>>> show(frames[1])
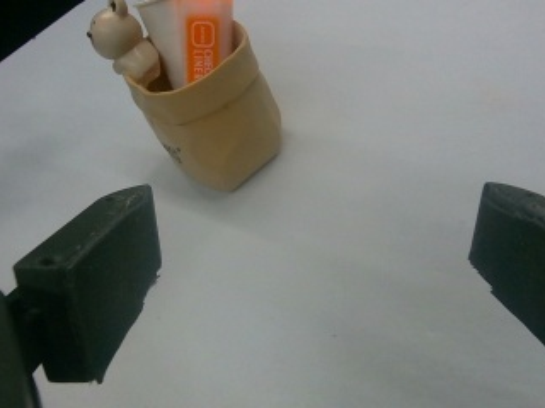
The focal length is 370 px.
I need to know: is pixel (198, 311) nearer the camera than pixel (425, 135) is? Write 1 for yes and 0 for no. 1
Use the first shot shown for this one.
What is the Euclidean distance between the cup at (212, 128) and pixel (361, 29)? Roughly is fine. 19cm
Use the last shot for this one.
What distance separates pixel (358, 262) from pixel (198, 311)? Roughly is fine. 8cm
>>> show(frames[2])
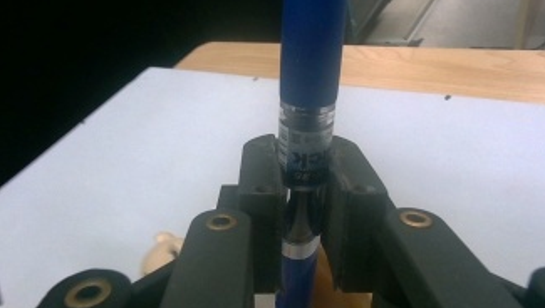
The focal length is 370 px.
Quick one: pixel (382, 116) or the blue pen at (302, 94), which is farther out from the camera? Pixel (382, 116)
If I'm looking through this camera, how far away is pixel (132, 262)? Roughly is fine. 26cm
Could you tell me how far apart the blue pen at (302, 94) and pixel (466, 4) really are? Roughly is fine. 200cm
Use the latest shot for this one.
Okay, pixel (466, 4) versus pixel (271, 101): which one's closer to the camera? Pixel (271, 101)
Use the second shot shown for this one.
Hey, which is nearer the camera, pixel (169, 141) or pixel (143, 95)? Pixel (169, 141)
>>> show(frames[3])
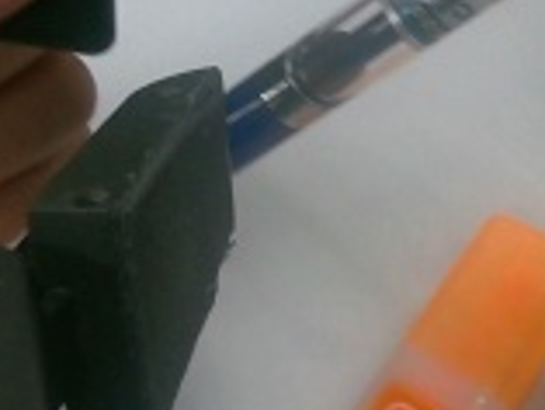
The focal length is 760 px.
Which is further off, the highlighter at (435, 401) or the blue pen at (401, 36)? The highlighter
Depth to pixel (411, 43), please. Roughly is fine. 9cm
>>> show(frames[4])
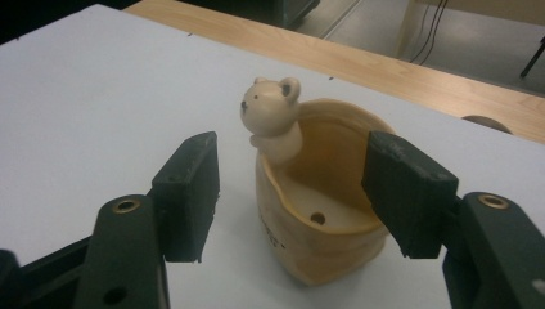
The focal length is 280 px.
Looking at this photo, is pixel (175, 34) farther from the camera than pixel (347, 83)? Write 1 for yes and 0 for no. 1
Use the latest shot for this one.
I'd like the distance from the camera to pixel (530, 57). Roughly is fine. 150cm
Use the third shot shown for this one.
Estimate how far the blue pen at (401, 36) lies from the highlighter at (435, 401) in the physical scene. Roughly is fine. 8cm
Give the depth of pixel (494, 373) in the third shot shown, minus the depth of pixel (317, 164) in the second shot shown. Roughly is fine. 6cm
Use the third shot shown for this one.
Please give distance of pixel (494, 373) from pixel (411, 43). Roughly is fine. 8cm
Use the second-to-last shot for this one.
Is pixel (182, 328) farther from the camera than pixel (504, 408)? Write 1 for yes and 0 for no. 0
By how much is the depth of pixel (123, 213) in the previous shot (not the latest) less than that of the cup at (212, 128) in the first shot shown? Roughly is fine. 11cm
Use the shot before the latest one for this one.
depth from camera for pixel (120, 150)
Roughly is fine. 9cm
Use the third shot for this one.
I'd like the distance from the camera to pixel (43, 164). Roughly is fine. 12cm
